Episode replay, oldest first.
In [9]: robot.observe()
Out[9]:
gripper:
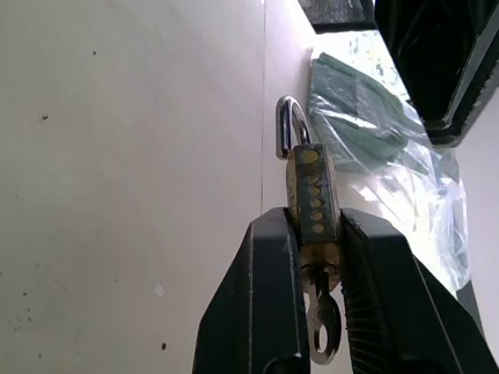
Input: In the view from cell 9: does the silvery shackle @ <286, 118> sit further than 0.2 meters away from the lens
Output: No
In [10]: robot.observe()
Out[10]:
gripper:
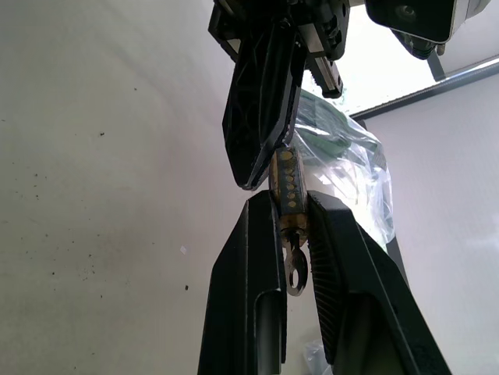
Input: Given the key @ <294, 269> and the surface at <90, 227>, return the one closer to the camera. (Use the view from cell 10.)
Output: The key @ <294, 269>
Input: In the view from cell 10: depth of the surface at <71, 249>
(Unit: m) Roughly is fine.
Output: 0.15 meters
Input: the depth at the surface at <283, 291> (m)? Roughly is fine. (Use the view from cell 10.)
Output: 0.06 meters
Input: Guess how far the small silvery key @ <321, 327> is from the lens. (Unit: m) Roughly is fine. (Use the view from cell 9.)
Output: 0.08 meters
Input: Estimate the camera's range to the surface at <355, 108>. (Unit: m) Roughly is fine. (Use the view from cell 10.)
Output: 0.92 meters
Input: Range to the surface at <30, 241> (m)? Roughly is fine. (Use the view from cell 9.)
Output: 0.17 meters
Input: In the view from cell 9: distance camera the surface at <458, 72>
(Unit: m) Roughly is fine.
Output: 0.10 meters
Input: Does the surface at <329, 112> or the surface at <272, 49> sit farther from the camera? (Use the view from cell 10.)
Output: The surface at <329, 112>
